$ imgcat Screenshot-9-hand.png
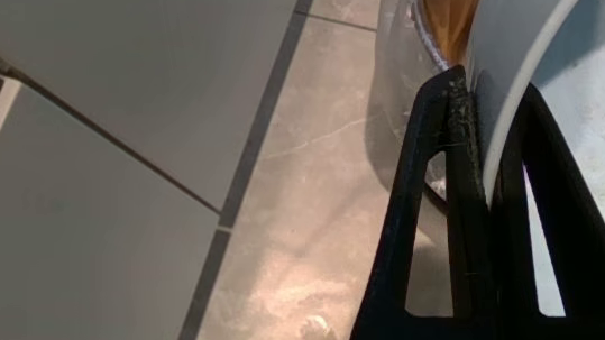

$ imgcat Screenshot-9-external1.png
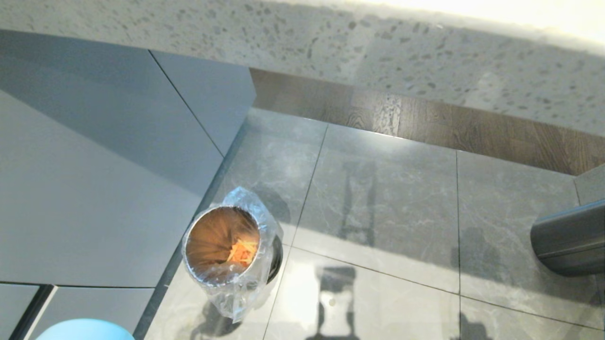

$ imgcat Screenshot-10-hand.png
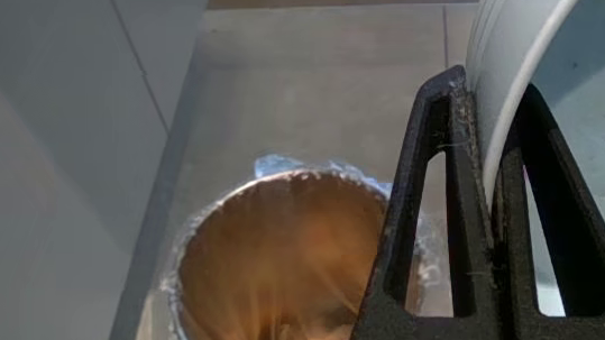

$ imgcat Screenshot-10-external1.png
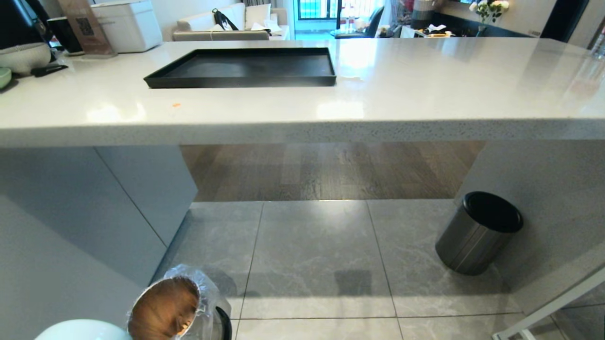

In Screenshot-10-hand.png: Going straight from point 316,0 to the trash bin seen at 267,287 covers 0.63 meters.
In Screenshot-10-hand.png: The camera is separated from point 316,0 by 1.19 meters.
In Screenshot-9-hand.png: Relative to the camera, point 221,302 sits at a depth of 0.72 meters.
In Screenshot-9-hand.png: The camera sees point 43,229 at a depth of 0.39 meters.
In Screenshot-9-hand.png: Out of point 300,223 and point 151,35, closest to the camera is point 151,35.
